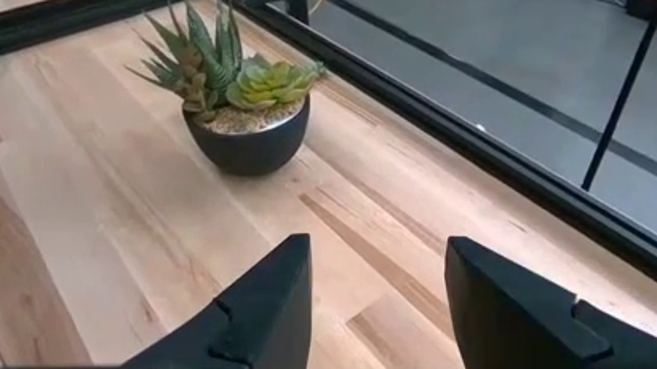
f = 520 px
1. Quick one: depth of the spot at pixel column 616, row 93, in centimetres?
205.5 cm
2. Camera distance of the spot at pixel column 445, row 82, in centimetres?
213.2 cm
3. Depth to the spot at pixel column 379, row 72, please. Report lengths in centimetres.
52.3 cm
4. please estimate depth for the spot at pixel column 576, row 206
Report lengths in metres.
0.383 m
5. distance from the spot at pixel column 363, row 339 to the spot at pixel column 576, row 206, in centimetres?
19.0 cm
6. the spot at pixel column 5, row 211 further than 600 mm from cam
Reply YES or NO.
NO
